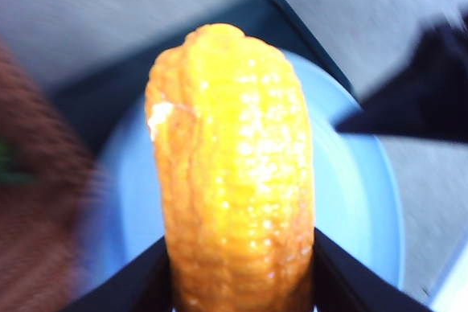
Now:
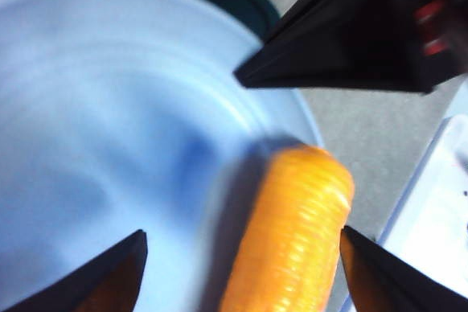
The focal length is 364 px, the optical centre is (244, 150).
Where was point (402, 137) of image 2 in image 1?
[455, 205]
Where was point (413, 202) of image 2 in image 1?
[465, 265]
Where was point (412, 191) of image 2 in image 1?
[464, 255]
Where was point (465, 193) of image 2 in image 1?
out of view
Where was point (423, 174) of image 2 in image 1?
out of view
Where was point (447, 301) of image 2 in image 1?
on the gripper
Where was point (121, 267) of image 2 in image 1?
on the gripper
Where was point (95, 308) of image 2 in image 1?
on the gripper
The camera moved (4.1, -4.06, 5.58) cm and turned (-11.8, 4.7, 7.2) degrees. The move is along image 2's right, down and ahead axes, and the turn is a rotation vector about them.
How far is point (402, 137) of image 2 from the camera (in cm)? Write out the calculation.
Same point in image 1: (455, 205)
Lens distortion: small
Without the rotation = (455, 205) rotated by (11.8, -4.7, -7.2) degrees = (417, 105)
Shift in y = 105 − 137 = -32 px
Pixels from centre = 105 − 150 = -45 px
Depth = (focal length × move down − pixels from centre × move ahead) / shift = (364 × (-4.06) − (-45) × 5.58) / (-32) = (-1477.84 − (-251.1)) / (-32) = -1226.74 / (-32) = 38.3 cm
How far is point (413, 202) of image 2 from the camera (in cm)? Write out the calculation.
Same point in image 1: (465, 265)
Lens distortion: small
Without the rotation = (465, 265) rotated by (11.8, -4.7, -7.2) degrees = (426, 159)
Shift in y = 159 − 202 = -43 px
Pixels from centre = 159 − 150 = 9 px
Depth = (focal length × move down − pixels from centre × move ahead) / shift = (364 × (-4.06) − 9 × 5.58) / (-43) = (-1477.84 − 50.22) / (-43) = -1528.06 / (-43) = 35.5 cm
